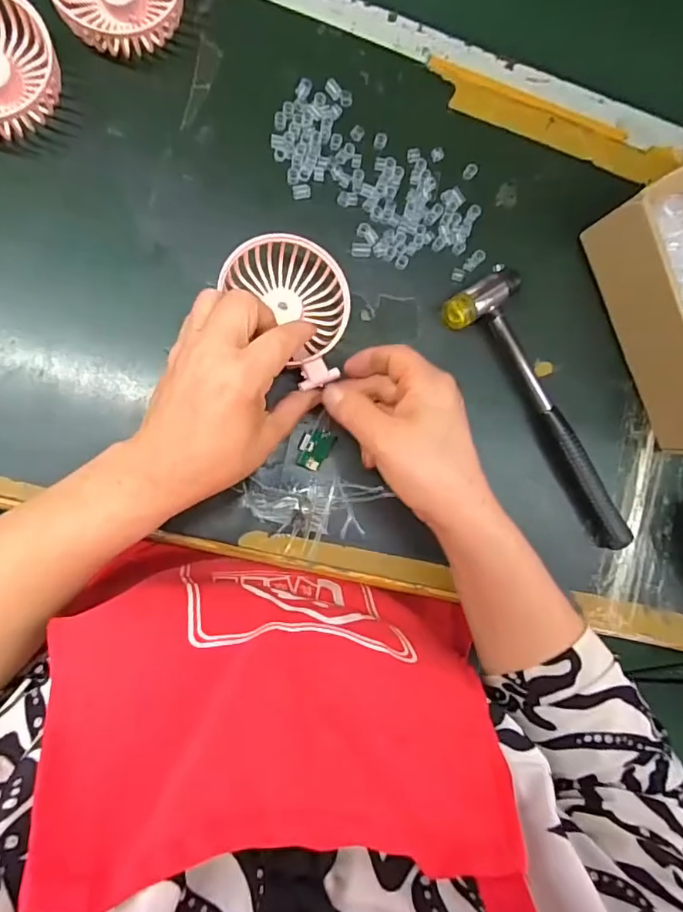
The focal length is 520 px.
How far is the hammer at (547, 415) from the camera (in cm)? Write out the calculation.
Edges: (486, 274), (607, 549)
Actual size parallel to the image plane ≈ 23.9 cm
Apparent size = √((607 − 486)² + (549 − 274)²) = 300 px
Depth = focal length × actual size ÷ apparent size = 520 × 23.9 ÷ 300 = 41.4 cm
